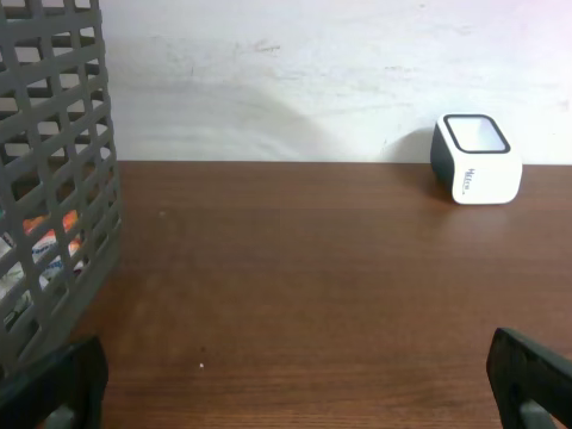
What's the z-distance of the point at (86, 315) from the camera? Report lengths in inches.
approx. 14in
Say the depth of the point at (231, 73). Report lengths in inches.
approx. 22in
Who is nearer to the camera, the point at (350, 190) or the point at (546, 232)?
the point at (546, 232)
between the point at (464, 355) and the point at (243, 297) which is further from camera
the point at (243, 297)
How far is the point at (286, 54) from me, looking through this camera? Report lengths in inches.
approx. 22in
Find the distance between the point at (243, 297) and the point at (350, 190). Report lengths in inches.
approx. 10in
